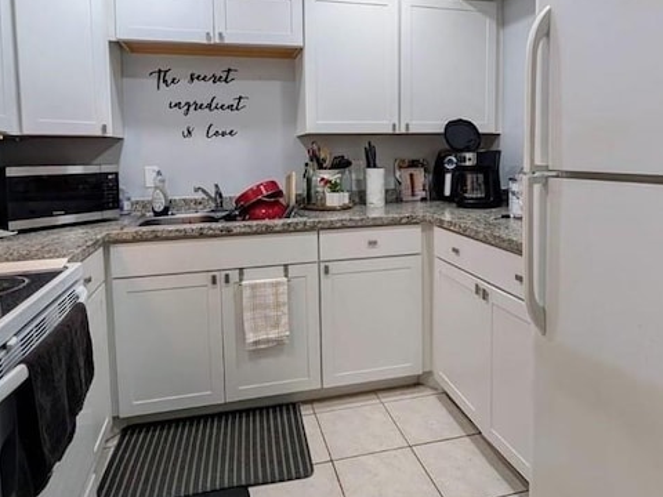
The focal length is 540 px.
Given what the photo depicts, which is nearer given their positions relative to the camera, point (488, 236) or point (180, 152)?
point (488, 236)

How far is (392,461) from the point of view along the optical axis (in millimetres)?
2148

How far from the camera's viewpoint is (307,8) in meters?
2.71

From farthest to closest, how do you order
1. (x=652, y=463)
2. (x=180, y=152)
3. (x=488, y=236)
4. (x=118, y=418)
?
(x=180, y=152), (x=118, y=418), (x=488, y=236), (x=652, y=463)

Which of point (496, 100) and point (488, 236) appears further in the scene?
point (496, 100)

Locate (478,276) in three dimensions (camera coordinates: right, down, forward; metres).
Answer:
(0.59, 0.11, 2.16)

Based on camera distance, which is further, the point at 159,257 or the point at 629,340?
the point at 159,257

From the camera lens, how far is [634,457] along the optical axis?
1.07 metres

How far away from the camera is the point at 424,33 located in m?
2.90

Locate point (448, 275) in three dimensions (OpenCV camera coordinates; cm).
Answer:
(53, 12, 247)

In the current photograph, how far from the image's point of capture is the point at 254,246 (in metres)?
2.43

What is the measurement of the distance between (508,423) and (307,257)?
1.11 meters

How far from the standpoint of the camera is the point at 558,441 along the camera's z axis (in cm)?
131

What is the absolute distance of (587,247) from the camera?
1.16 metres

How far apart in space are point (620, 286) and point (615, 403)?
0.81ft

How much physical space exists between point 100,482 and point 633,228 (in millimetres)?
1991

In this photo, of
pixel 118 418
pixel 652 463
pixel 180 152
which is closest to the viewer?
pixel 652 463

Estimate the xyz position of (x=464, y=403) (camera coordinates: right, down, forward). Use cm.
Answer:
(58, 68, 234)

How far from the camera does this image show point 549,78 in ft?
4.12

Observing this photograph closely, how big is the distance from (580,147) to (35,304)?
1.24 meters

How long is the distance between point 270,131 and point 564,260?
2120 millimetres

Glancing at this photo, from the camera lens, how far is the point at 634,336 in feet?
3.43

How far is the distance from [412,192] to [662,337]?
2.27 metres
